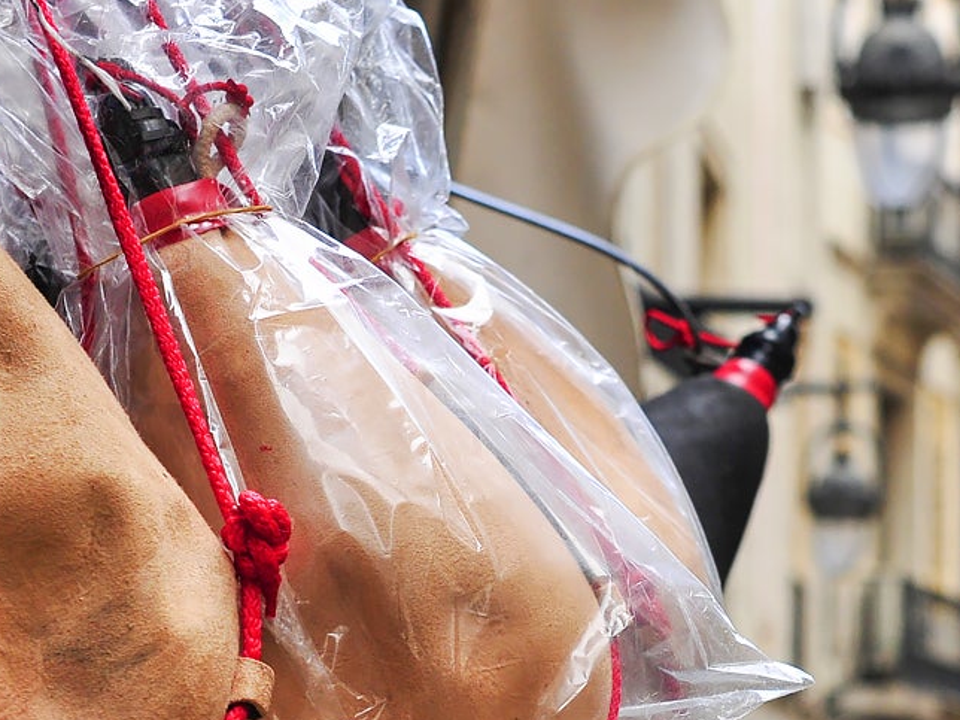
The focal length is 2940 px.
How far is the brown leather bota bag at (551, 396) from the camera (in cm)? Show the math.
Endpoints: (410, 246), (706, 542)
Real span ≈ 27.4 cm
Span in pixels = sqrt((706 - 410)^2 + (542 - 246)^2) = 419 px
Depth = focal length * real span / span in pixels = 2940 * 27.4 / 419 = 192.3 cm
